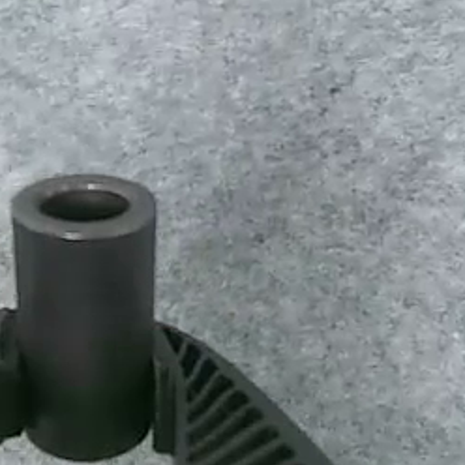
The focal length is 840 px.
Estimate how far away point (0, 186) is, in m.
0.280
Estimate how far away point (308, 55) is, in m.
0.281
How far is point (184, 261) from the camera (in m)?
0.256
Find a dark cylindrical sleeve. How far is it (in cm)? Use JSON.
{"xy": [83, 287], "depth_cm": 11.1}
